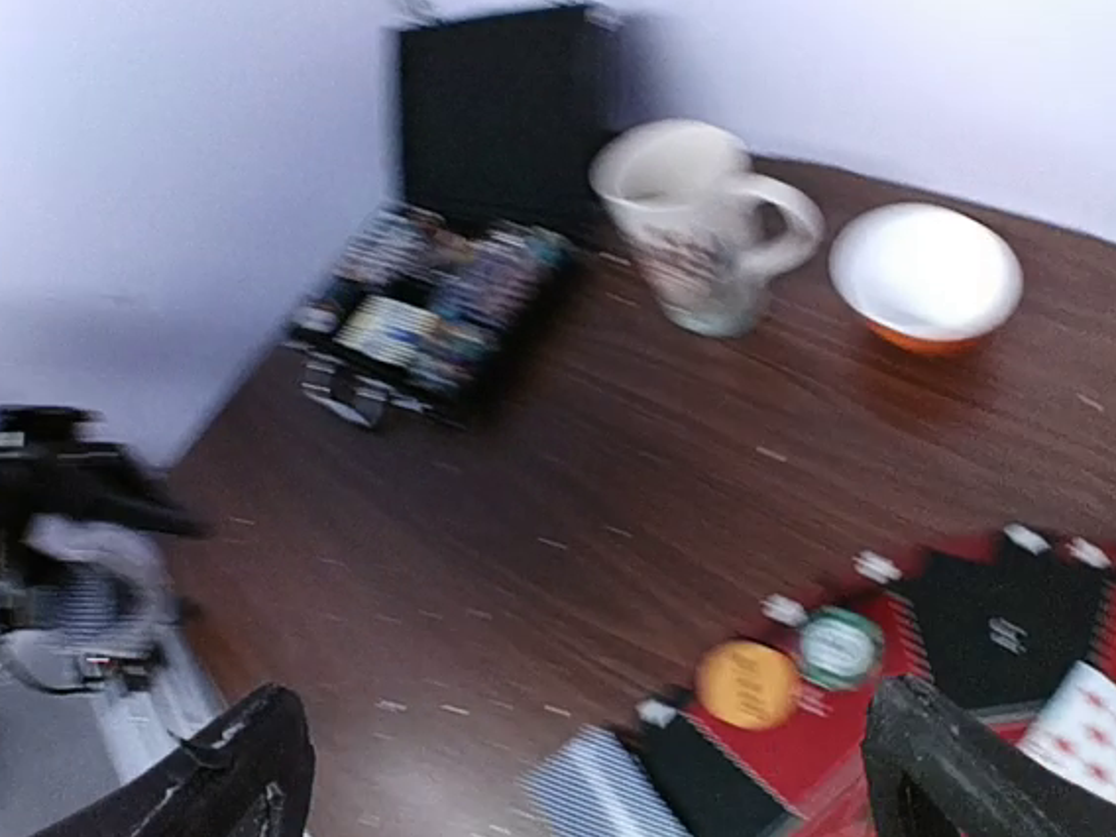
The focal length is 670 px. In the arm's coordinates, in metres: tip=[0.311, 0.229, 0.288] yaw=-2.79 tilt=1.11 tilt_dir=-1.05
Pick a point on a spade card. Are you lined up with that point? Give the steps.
Spade card: pixel (1093, 735)
Spot straight below the gripper: (768, 784)
Gap right in the picture ≈ 0.179 m
Gap up in the picture ≈ -0.017 m, ignoring height (the point only appears above the landing spot because of the viewpoint)
Picture right, in the arm's axes = (cos(yaw), sin(yaw)) = (cos(-2.79), sin(-2.79)) = (-0.939, -0.344)
Picture up, in the arm's axes = (-sin(yaw), cos(yaw)) = (0.344, -0.939)
Move = gap right × picture right + gap up × picture up = 0.179 × (-0.939, -0.344) + (-0.017) × (0.344, -0.939) = (-0.174, -0.046) m
Target = tip + move = (0.311, 0.229) + (-0.174, -0.046) = (0.137, 0.183) m
Distance to move = √((-0.174)² + (-0.046)²) = 0.180 m
Lined up (within 0.02 m)? 0.180 ≥ 0.02, so no
